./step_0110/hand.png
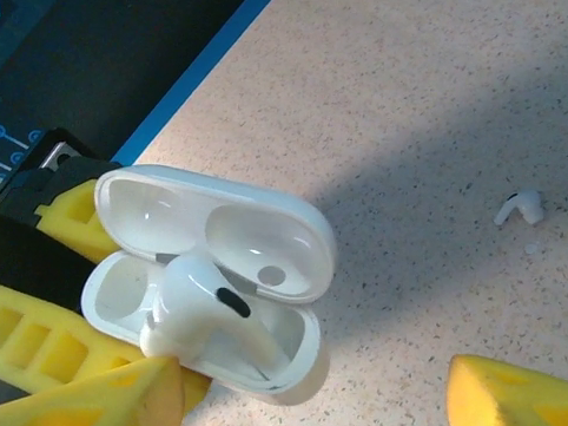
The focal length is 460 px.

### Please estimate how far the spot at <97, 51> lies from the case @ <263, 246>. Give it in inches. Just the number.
23.2

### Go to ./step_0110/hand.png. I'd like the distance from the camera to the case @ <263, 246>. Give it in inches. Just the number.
3.8

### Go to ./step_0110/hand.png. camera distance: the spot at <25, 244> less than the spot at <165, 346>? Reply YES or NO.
NO

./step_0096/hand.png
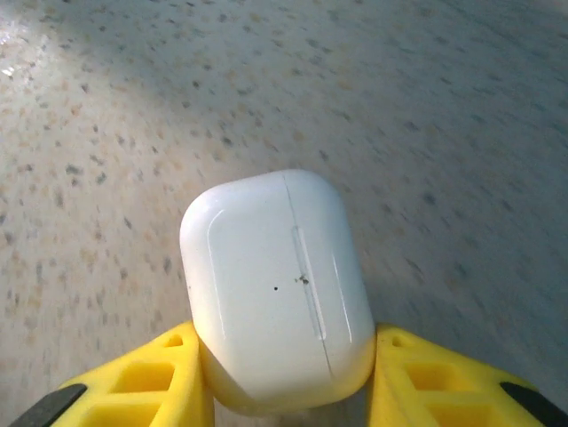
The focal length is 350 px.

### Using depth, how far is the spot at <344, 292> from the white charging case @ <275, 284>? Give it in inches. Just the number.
0.6

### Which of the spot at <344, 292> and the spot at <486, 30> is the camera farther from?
spot at <486, 30>

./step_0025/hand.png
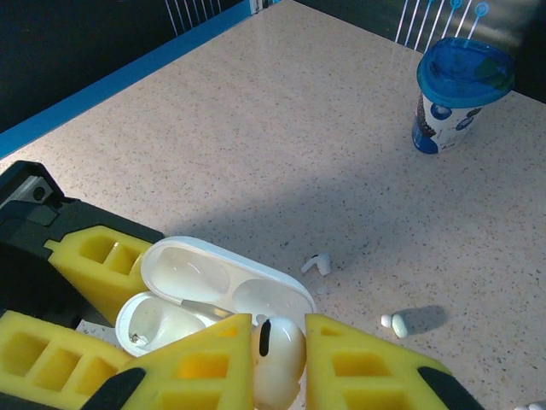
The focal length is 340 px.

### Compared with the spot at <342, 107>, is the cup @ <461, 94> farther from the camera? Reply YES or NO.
NO

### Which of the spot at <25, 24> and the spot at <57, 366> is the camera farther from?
spot at <25, 24>

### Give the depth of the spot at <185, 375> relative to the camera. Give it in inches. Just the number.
2.8

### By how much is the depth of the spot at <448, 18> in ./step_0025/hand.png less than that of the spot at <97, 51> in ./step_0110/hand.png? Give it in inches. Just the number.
4.2

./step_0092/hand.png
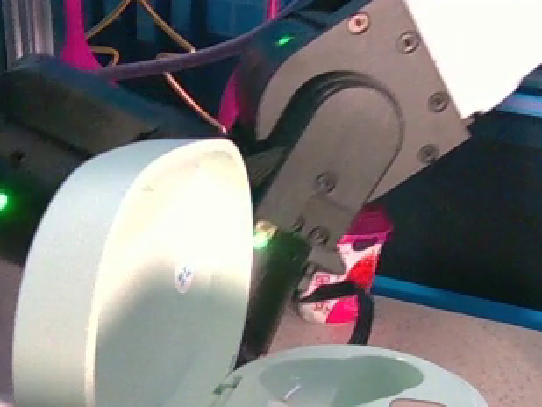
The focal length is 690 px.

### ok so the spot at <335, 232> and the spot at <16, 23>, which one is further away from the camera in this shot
spot at <16, 23>

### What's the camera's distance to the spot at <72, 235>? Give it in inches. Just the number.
2.8

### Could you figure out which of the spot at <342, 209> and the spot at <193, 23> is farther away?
spot at <193, 23>

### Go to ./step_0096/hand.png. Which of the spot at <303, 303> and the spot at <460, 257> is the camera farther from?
spot at <460, 257>

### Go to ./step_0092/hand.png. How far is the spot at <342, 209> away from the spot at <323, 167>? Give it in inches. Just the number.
0.6

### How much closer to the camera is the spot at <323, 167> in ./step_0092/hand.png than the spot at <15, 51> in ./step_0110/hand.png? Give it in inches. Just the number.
13.1

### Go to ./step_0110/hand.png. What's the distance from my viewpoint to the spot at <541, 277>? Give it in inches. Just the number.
10.8

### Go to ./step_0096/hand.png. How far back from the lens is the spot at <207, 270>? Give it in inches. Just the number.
3.3

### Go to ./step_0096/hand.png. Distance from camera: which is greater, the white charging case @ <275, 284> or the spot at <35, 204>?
spot at <35, 204>

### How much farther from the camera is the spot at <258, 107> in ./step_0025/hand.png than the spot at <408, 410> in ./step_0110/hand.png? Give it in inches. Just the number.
8.4

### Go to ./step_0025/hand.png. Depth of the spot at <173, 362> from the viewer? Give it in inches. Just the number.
2.6

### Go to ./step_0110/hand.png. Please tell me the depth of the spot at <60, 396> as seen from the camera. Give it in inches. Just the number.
3.0

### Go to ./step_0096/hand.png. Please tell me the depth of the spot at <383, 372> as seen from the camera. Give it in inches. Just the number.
2.6

